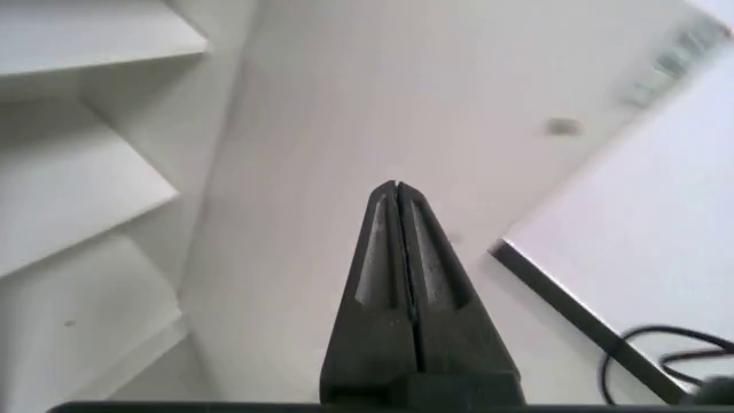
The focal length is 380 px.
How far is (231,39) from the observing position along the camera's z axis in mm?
309

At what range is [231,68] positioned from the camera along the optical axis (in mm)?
325

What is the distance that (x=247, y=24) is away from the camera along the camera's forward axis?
30.2cm

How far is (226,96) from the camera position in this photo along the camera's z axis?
13.44 inches
